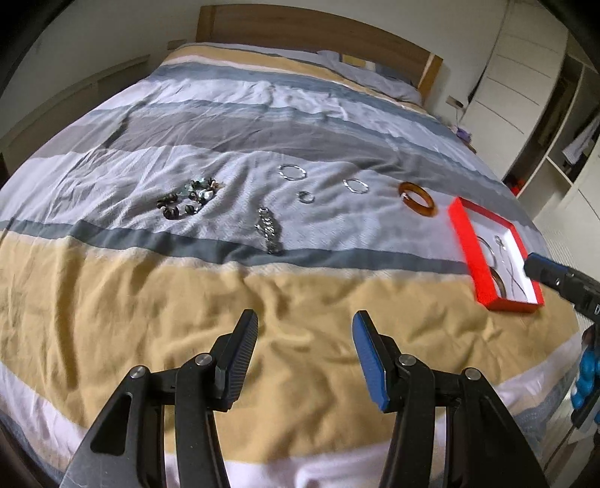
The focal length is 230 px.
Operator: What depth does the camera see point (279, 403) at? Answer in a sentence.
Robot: Point (279, 403) sits about 13.8cm away.
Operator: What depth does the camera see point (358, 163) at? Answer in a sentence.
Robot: Point (358, 163) sits about 37.1cm away.
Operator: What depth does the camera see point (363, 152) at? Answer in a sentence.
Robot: Point (363, 152) sits about 41.5cm away.
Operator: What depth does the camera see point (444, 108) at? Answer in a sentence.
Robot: Point (444, 108) sits about 145.7cm away.
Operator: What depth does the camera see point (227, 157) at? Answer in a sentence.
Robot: Point (227, 157) sits about 30.4cm away.
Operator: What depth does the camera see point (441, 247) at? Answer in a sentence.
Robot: Point (441, 247) sits about 29.7cm away.
